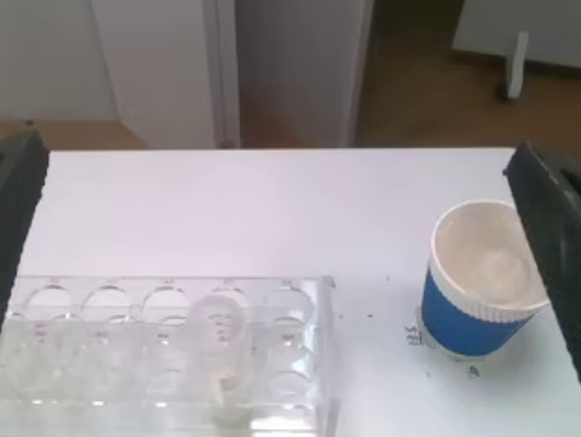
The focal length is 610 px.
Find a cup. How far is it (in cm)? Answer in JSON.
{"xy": [482, 291], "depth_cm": 34.3}
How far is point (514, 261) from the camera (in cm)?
34.3
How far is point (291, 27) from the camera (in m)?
1.283
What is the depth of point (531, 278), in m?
0.345
